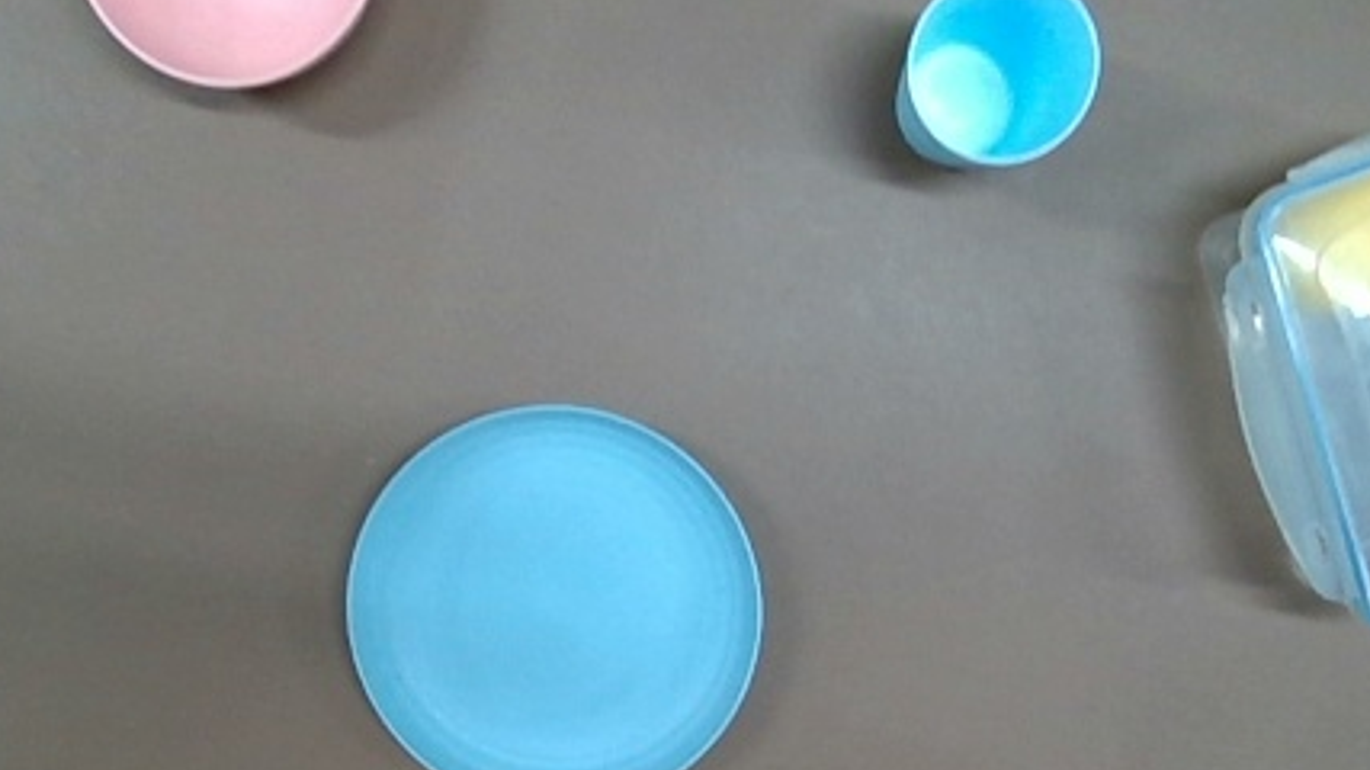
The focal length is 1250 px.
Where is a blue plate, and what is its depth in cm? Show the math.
Location: (550, 611)
Endpoints: (348, 609), (765, 609)
Span in the image = 765 - 348 = 417 px
True span ≈ 20.4 cm
Depth = focal length · true span / span in the image = 1250 · 20.4 / 417 = 61.2 cm
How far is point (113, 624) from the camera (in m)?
0.63
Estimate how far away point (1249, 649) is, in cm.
62.1
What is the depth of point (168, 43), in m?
0.56
